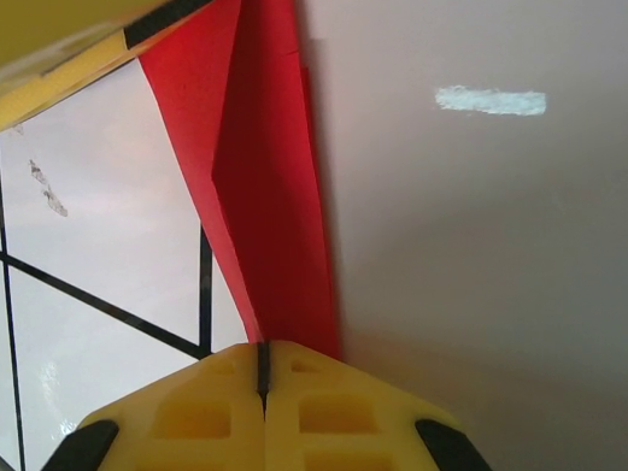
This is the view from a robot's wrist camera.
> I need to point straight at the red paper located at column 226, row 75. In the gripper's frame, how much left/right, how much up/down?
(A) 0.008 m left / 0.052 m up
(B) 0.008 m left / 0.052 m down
A
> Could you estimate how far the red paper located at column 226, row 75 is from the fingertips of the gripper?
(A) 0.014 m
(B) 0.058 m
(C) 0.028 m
B
